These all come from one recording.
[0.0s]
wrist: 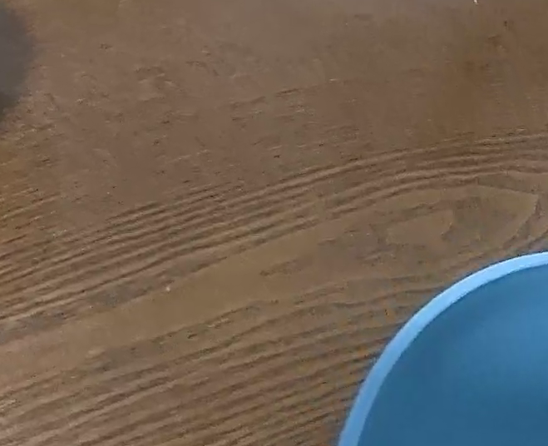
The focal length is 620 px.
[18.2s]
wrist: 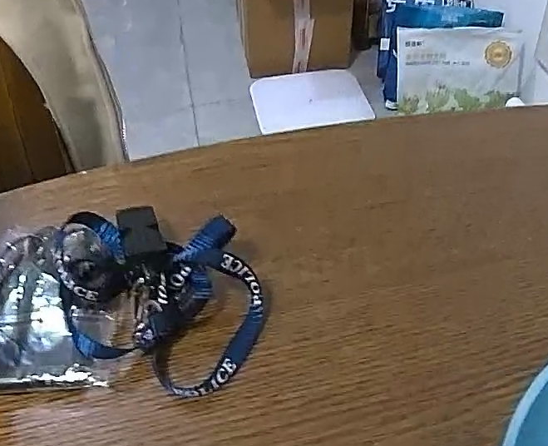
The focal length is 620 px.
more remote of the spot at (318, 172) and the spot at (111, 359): The spot at (318, 172).
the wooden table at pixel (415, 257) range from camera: 31.3cm.
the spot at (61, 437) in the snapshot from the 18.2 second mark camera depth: 25.3cm.
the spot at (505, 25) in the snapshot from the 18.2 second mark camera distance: 153.6cm.
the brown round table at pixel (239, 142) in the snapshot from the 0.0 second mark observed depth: 25.8cm.
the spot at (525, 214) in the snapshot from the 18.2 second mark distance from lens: 33.3cm.
